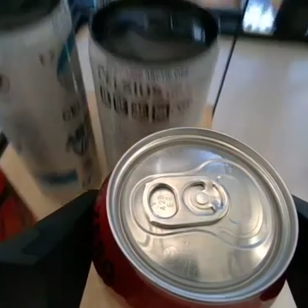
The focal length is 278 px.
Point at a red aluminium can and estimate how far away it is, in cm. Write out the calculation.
Pixel: (198, 217)
Opposite edges: (95, 217), (297, 217)
Apparent span = 297 − 95 = 202 px
Physical span ≈ 5.8 cm
Distance from the camera = focal length × physical span ÷ apparent span = 278 × 5.8 ÷ 202 = 8.0 cm
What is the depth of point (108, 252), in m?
0.075
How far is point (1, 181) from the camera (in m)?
0.133
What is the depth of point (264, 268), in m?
0.070
